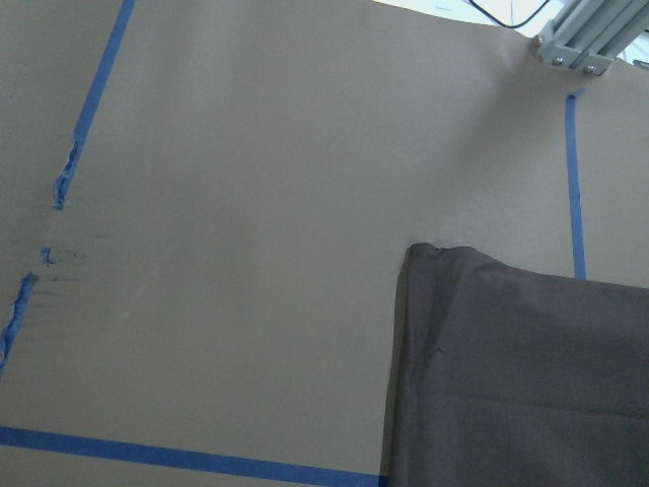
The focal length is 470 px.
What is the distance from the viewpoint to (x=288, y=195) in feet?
1.177

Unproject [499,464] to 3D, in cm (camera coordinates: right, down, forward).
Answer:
(11.7, 14.7, 31.7)

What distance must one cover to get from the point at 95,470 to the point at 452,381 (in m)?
0.234

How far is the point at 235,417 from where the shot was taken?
300 mm

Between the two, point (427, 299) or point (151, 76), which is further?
point (151, 76)

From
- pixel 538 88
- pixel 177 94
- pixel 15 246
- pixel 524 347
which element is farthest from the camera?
pixel 538 88

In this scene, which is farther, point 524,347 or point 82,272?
point 524,347

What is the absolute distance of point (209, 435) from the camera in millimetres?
294

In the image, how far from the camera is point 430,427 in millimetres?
317

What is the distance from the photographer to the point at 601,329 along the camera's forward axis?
365mm

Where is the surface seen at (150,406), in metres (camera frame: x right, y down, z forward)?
(-0.109, 0.100, 0.294)

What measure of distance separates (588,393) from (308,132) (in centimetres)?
28.9

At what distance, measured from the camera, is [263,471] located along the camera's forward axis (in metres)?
0.292

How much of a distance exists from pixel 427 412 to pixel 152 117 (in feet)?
0.966

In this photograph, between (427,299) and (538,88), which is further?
(538,88)

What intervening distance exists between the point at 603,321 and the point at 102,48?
44.9 cm

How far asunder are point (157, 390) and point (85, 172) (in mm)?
163

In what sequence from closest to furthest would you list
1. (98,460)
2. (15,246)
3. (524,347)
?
1. (98,460)
2. (15,246)
3. (524,347)

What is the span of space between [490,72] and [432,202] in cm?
15.2

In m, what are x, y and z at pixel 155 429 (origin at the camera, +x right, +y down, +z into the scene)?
(-0.104, 0.113, 0.290)

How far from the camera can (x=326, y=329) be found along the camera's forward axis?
1.080 ft

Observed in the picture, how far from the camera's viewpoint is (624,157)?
42.7cm

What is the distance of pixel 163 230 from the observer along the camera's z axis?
333 millimetres
